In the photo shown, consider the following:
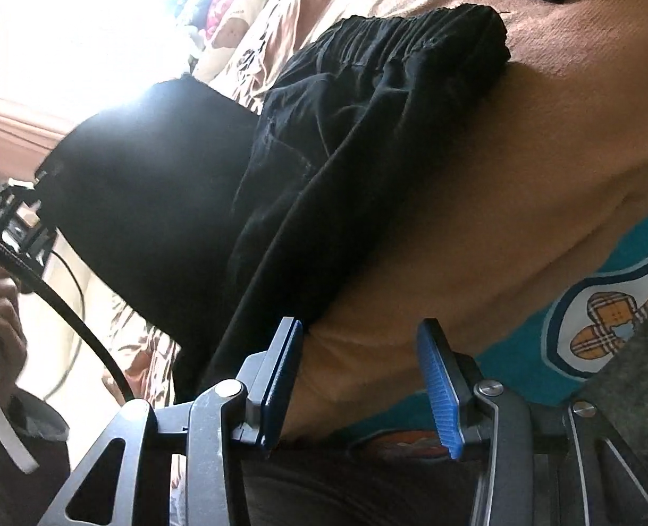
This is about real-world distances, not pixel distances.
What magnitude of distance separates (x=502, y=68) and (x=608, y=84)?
0.152 feet

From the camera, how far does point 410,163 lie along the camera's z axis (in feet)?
0.361

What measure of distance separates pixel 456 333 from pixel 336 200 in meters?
0.085

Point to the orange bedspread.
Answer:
(549,151)

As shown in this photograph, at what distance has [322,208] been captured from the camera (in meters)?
0.121

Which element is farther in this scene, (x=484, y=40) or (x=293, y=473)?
(x=293, y=473)

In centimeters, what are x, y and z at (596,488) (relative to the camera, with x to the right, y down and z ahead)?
(5.1, 4.6, 3.8)

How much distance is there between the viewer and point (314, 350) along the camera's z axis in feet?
0.572

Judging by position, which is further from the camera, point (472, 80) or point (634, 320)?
point (634, 320)

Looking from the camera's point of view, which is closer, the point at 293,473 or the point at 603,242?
the point at 603,242

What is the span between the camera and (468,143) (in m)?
0.119

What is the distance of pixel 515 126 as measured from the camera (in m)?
0.107

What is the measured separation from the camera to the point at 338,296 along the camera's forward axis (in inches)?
6.30

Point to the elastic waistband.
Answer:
[406, 28]

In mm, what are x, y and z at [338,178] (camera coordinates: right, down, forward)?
(5, -29, 115)

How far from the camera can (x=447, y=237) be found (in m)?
0.127

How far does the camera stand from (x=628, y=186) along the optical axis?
0.306 ft

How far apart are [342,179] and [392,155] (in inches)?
0.76

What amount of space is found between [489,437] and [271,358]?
0.063 meters
